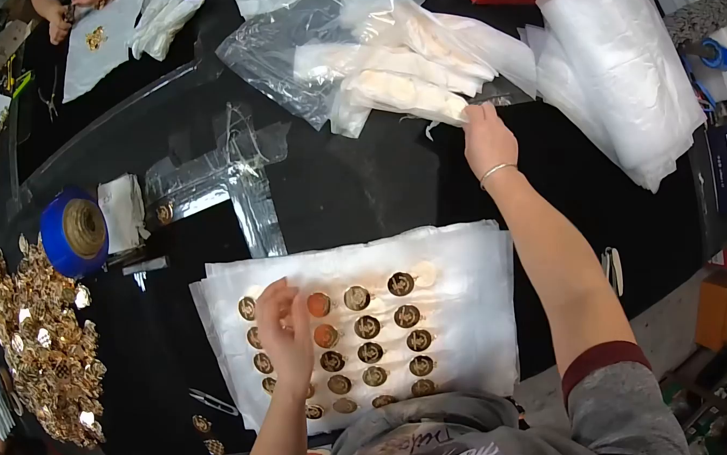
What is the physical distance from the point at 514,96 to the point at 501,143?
0.150 metres

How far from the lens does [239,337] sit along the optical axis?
486 millimetres

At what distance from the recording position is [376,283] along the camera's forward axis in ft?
1.583

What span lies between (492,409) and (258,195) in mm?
486

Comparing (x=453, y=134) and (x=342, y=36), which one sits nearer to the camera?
(x=342, y=36)

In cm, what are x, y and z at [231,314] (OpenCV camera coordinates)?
(-21.3, 13.5, 48.4)

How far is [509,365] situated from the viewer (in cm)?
48.0

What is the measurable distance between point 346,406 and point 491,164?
1.422ft

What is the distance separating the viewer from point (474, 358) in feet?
1.573

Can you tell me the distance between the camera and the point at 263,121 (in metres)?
0.489

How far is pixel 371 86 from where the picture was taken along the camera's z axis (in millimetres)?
468

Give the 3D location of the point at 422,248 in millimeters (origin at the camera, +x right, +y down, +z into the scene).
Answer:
(85, 30, 470)

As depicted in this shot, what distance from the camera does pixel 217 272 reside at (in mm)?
476

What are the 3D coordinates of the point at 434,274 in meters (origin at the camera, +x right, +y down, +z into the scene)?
(0.105, 0.069, 0.477)

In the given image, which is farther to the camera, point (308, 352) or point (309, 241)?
point (309, 241)

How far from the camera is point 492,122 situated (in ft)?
1.357

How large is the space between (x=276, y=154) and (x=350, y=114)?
0.421ft

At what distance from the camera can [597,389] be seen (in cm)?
18.8

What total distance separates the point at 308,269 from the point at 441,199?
225 millimetres

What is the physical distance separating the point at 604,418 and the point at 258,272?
1.522ft

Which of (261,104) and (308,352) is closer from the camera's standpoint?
(308,352)
